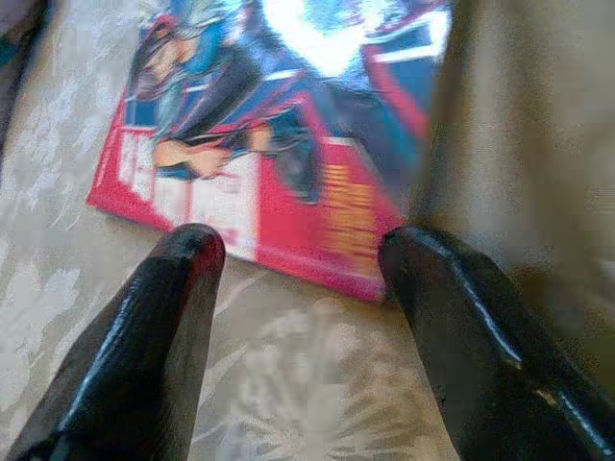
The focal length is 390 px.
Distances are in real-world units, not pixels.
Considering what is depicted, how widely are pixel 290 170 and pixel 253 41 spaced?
62 mm

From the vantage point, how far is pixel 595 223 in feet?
0.261

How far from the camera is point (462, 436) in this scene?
72mm

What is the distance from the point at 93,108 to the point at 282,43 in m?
0.219

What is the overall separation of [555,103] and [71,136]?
0.336 metres

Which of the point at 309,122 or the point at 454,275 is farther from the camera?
the point at 309,122

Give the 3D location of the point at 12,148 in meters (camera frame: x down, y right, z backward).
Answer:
(-0.089, -0.325, -0.428)

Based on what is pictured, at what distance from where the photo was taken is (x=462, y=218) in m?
0.094

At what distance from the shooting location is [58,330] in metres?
0.238

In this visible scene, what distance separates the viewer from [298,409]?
0.392ft

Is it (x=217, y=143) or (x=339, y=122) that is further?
(x=217, y=143)

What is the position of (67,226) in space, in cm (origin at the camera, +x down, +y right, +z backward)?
(-0.1, -16.6, -26.9)

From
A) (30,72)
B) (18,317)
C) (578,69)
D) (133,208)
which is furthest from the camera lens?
(30,72)

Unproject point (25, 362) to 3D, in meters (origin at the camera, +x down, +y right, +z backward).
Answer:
(0.092, -0.189, -0.260)

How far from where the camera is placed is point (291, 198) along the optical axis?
12.2 centimetres

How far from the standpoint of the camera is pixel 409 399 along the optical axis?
0.322ft

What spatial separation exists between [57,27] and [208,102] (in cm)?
38.0

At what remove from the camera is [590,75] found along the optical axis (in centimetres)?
8.6

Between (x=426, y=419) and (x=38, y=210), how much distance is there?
34.4 cm

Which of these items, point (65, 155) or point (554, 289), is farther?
point (65, 155)

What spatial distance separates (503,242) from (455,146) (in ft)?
0.088

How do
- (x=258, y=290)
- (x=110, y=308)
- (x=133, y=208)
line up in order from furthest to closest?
(x=133, y=208)
(x=258, y=290)
(x=110, y=308)

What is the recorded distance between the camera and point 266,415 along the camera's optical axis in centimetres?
12.6
